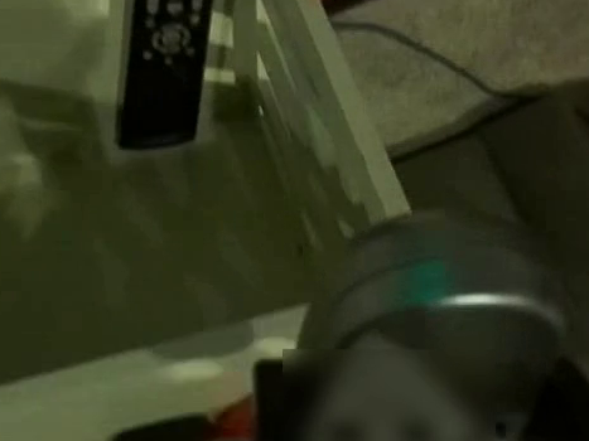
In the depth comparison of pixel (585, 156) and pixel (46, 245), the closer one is pixel (46, 245).
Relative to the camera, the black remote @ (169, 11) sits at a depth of 24.7 inches.
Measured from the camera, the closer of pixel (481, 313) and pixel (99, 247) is pixel (481, 313).
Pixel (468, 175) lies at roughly 68.9 inches from the camera.
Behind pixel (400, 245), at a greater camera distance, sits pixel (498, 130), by 64.1 inches.
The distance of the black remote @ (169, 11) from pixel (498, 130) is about 49.0 inches.
